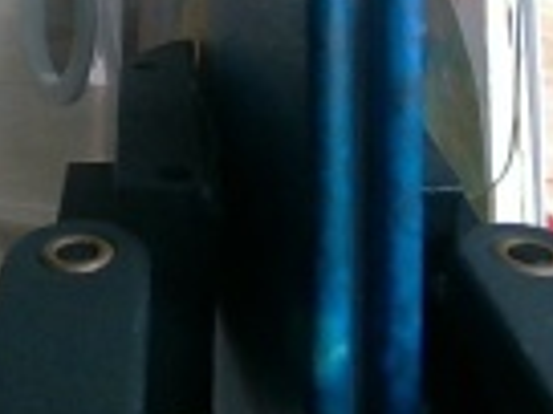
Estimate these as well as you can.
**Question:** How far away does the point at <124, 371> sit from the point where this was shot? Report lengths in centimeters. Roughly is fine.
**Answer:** about 6 cm

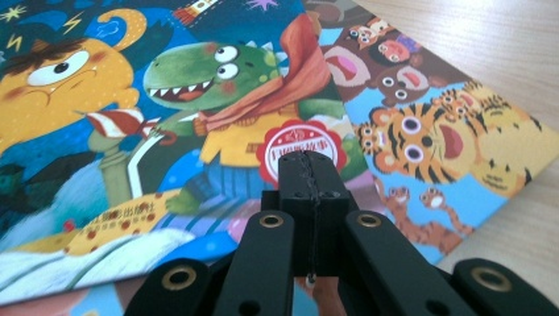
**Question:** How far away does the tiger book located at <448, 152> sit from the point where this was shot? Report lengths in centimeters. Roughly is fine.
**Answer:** about 13 cm

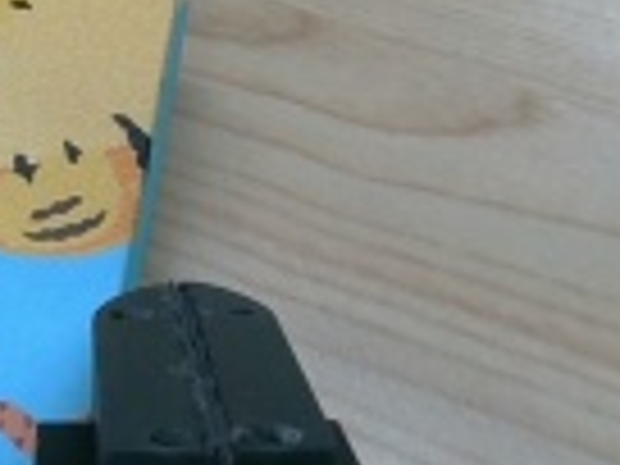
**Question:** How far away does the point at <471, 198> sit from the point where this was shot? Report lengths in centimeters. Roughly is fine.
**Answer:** about 14 cm

